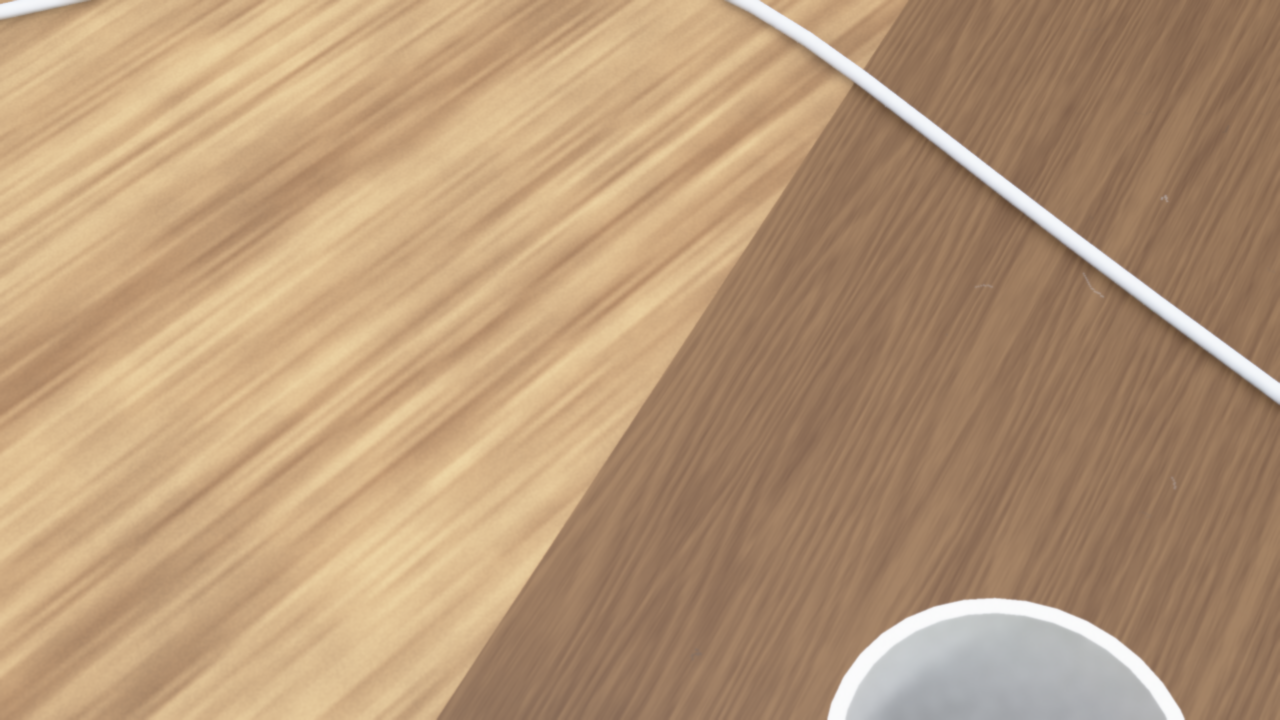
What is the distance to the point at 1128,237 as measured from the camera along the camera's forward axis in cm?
57.6

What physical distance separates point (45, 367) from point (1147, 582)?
0.976ft

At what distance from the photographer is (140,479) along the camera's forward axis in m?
0.524

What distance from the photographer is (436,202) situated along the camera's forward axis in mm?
579

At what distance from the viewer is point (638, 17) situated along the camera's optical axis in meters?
0.623

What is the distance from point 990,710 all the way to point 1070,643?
0.127 feet

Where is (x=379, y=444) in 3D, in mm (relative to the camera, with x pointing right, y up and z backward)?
(-69, -22, -531)

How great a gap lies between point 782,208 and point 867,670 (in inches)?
8.82

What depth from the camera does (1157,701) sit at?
0.378 metres

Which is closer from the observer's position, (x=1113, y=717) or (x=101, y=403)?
(x=1113, y=717)

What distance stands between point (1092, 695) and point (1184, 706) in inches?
4.08

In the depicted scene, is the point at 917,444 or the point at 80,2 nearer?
the point at 917,444

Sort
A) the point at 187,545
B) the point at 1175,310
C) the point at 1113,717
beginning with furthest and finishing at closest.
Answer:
the point at 1175,310 → the point at 187,545 → the point at 1113,717

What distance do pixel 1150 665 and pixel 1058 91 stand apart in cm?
19.2

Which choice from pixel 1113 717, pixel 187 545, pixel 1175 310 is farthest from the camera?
pixel 1175 310

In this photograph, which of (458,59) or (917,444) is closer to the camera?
(917,444)

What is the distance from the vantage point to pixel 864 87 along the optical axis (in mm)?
604

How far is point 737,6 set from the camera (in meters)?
0.625

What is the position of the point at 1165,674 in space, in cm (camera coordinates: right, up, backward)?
(13.0, -7.8, -49.6)

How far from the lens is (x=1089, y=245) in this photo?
568mm

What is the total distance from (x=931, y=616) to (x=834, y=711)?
28 mm

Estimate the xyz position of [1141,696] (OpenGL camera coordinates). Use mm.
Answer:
(96, -64, -383)

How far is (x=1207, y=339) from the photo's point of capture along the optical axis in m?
0.550
